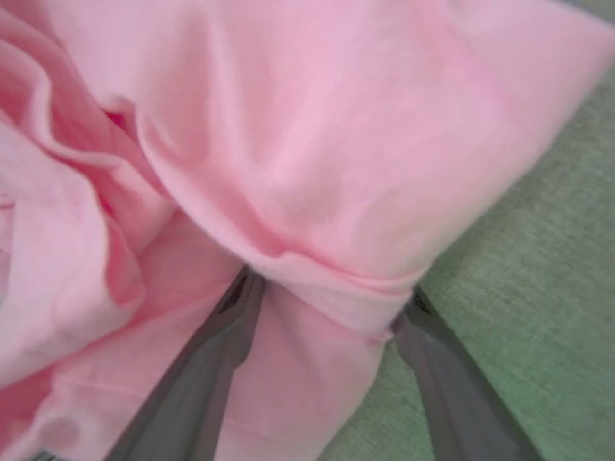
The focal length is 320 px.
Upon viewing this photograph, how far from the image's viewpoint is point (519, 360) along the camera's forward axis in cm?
7.8

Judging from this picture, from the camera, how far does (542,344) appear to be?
7.6 centimetres

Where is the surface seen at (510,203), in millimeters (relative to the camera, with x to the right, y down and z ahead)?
(54, -7, 82)

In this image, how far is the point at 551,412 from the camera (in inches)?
2.91

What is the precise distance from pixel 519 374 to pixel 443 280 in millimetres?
32

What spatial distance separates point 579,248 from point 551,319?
19mm

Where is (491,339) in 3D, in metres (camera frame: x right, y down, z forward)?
(0.050, 0.029, 0.081)

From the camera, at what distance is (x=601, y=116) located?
0.076 metres

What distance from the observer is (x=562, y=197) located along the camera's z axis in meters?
0.077

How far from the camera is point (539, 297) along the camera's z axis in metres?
0.077

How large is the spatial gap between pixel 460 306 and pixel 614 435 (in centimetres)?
4.9

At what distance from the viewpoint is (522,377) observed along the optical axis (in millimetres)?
77

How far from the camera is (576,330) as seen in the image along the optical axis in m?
0.073

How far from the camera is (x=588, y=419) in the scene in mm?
71

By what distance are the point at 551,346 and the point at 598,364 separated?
0.038ft

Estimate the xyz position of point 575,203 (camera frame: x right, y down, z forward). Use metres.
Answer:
(0.068, -0.007, 0.076)
